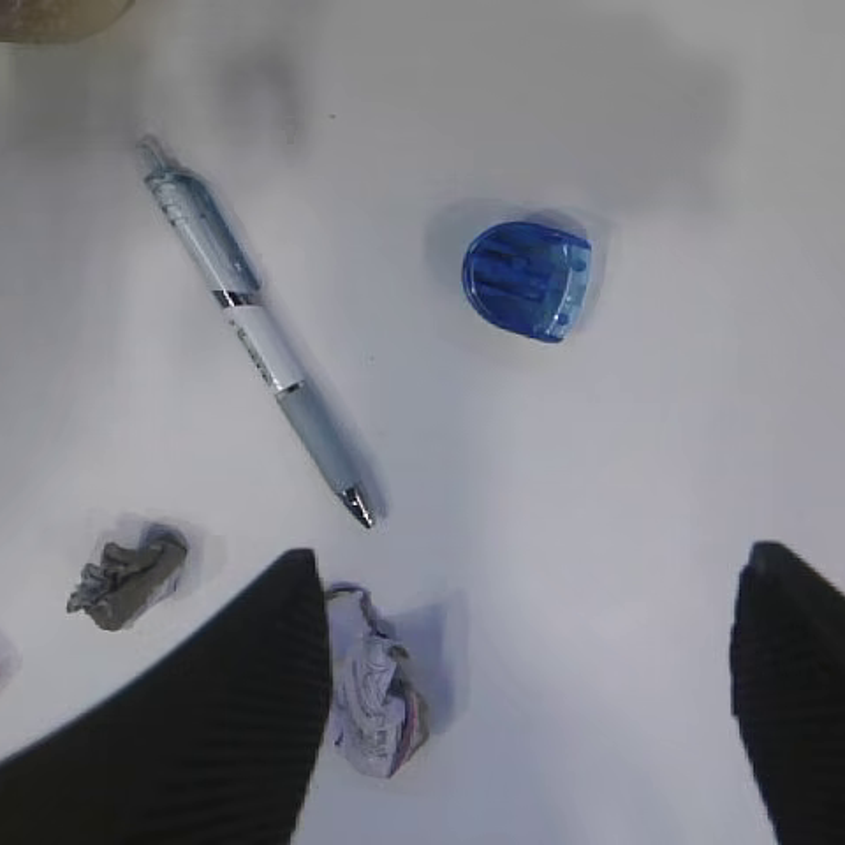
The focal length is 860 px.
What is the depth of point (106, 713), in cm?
7.9
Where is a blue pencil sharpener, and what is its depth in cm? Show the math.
Pixel: (523, 268)
Endpoints: (465, 257), (585, 297)
Size in pixels = √((585 − 465)² + (297 − 257)²) = 126 px
True size ≈ 4.2 cm
Depth = focal length × true size ÷ size in pixels = 860 × 4.2 ÷ 126 = 28.7 cm
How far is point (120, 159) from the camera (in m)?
0.295
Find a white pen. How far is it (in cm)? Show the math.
Pixel: (183, 198)
Endpoints: (147, 137), (367, 502)
Size in pixels = √((367 − 147)² + (502 − 137)²) = 426 px
True size ≈ 14.4 cm
Depth = focal length × true size ÷ size in pixels = 860 × 14.4 ÷ 426 = 29.1 cm
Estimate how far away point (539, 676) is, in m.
0.312
